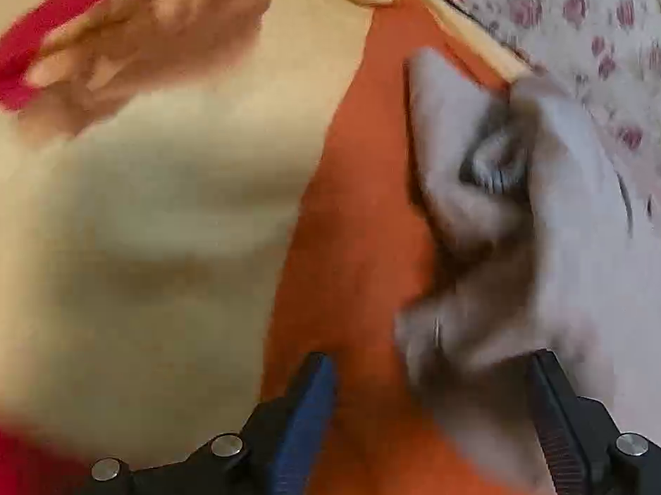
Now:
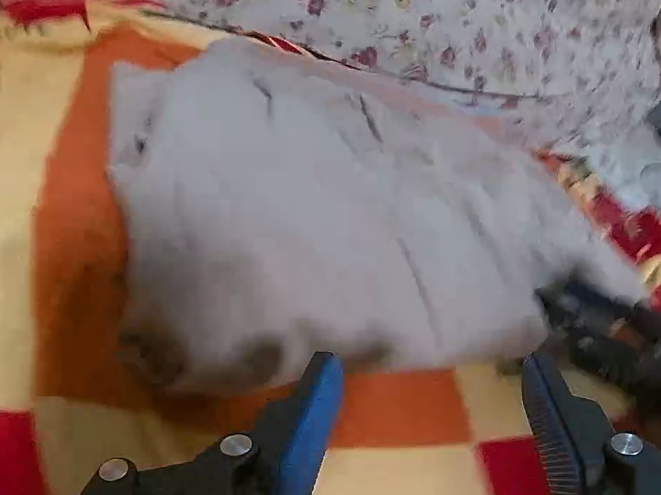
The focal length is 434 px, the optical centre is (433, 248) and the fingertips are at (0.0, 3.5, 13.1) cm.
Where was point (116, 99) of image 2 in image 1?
[434, 95]
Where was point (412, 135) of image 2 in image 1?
out of view
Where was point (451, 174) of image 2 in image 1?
out of view
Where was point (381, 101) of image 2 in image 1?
out of view
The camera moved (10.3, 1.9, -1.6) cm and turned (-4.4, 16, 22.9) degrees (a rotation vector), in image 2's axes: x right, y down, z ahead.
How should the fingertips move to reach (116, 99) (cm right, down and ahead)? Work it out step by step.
In image 1: (434, 95)
Lens distortion: too large to triangulate
Estimated depth ~ 17.3 cm
Right of the camera ~ -16.7 cm
Down from the camera ~ -7.8 cm
Offset = (right, down, depth) - fingertips = (-16.7, -7.8, 17.3) - (0.0, 3.5, 13.1) = (-16.7, -11.3, 4.2) cm
Would closing now pinch that exact spot? no
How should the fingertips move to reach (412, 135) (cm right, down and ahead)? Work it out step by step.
In image 1: out of view, so can't triangulate
Estimated depth ~ 33.6 cm
Right of the camera ~ -1.7 cm
Down from the camera ~ -9.0 cm
Offset = (right, down, depth) - fingertips = (-1.7, -9.0, 33.6) - (0.0, 3.5, 13.1) = (-1.7, -12.5, 20.5) cm
Would closing now pinch that exact spot? no
